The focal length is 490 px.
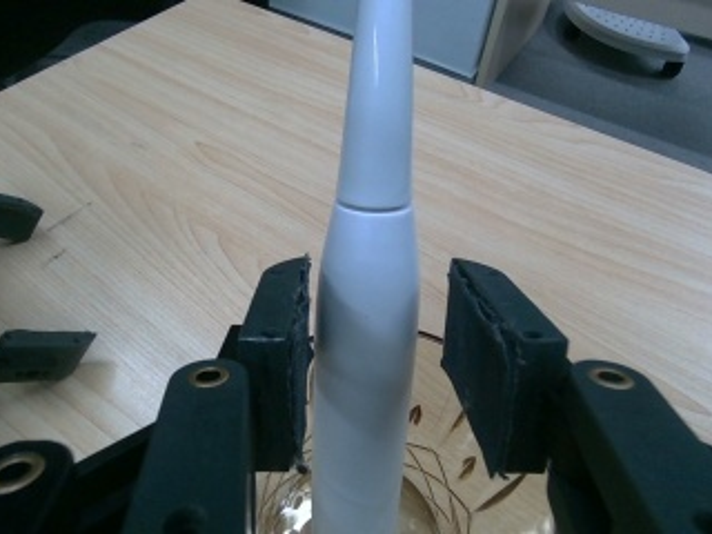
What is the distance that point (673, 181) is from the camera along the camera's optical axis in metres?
0.332

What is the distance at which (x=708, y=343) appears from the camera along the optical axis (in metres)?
0.253

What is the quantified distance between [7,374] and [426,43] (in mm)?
1440

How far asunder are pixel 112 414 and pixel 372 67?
19.7 centimetres

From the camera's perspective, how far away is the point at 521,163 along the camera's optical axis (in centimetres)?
33.3

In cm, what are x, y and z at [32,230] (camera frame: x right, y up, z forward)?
(-18.3, 2.1, 26.5)

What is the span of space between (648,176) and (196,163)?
0.995 feet

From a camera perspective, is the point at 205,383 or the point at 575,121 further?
the point at 575,121

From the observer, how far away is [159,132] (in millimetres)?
331

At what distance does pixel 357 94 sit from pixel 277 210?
0.216 metres

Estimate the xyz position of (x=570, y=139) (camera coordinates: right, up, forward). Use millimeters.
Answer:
(155, 92, 354)

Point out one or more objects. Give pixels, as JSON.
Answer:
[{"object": "clear glass cup", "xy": [430, 495]}]

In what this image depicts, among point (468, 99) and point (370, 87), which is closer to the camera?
point (370, 87)

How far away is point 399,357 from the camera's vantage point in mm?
94

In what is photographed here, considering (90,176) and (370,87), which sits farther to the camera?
(90,176)

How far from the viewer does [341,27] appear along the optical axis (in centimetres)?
149.6

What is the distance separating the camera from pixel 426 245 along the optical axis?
0.283 meters

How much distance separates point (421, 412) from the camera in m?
0.219
